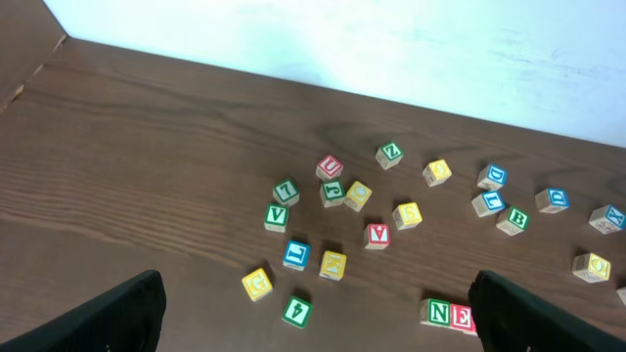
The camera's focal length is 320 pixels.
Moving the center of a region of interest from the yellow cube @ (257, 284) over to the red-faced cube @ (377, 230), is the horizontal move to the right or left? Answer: right
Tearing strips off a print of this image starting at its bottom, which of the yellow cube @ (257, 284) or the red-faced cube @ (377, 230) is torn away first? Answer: the yellow cube
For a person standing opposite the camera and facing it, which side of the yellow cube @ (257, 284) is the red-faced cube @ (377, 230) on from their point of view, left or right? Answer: left
